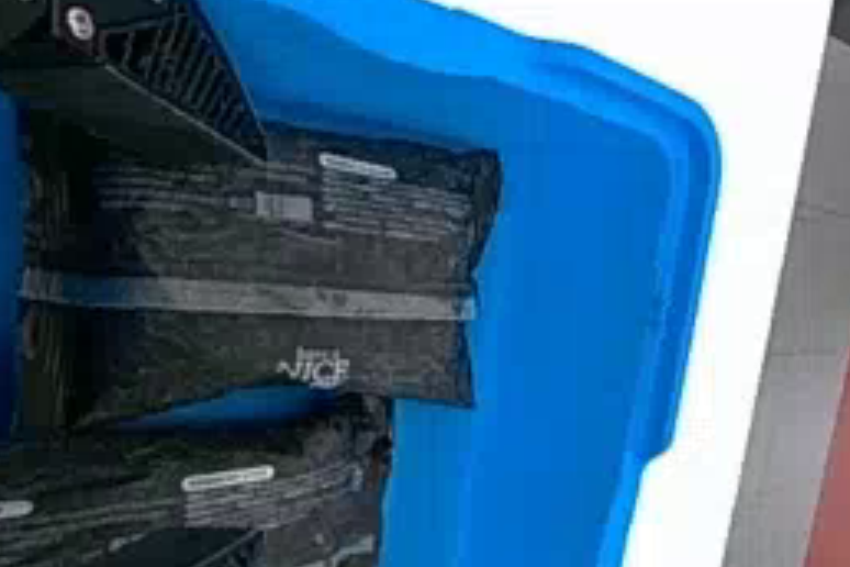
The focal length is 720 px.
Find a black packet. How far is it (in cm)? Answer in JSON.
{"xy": [222, 278], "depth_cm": 18.5}
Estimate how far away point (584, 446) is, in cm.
26.0
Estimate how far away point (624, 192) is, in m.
0.246
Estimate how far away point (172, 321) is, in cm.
18.0
